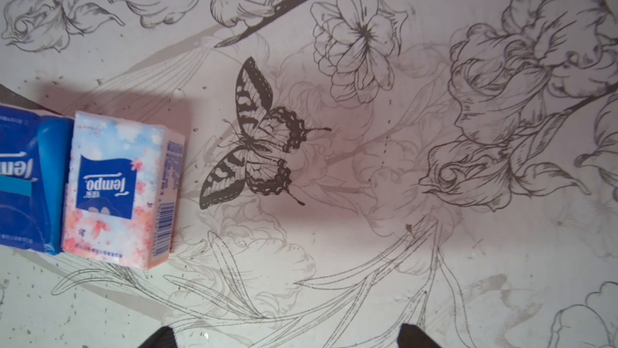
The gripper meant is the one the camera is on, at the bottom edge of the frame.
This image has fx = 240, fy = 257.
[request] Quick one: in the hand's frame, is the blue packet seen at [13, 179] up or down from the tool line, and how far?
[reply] Up 0.040 meters.
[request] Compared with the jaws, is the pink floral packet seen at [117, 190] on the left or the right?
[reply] Left.
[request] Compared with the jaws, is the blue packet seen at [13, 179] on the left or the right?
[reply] Left.
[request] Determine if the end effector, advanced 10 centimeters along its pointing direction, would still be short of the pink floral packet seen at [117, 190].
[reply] No.
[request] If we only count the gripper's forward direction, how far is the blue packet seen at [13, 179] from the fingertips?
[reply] 0.059 meters.
